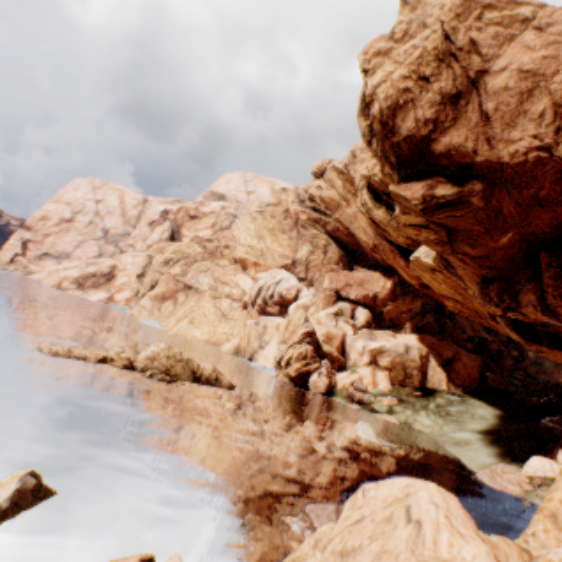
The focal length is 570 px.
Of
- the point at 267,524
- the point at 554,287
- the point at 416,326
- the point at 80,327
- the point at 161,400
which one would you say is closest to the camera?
the point at 267,524

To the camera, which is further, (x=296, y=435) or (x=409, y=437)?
(x=409, y=437)

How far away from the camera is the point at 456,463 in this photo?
46.4 meters

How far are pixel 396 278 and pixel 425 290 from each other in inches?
164

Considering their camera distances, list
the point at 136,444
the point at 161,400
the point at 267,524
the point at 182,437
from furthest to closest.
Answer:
the point at 161,400
the point at 182,437
the point at 136,444
the point at 267,524

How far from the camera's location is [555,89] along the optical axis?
33.9 meters

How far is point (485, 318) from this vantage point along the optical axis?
201 feet

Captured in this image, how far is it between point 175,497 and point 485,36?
32.9m

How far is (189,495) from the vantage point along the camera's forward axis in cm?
2315

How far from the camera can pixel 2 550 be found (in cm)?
1529

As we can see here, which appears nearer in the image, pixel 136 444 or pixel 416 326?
pixel 136 444

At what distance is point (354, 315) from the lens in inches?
2969

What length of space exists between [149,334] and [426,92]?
5002 centimetres

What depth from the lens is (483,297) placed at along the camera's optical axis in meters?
46.9

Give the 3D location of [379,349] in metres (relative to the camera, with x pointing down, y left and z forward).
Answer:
(8.01, -11.51, 68.65)

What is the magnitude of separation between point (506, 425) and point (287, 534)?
46637 millimetres

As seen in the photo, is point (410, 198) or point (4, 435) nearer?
point (4, 435)

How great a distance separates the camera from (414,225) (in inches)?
1789

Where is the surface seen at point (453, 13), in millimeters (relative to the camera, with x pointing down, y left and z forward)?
(-17743, -11298, 37577)

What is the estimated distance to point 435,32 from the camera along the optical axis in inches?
1614

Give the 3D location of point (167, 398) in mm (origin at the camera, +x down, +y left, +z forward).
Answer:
(8254, 8134, 39813)

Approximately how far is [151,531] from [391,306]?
62.3 metres

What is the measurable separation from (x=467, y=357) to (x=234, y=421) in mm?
43627
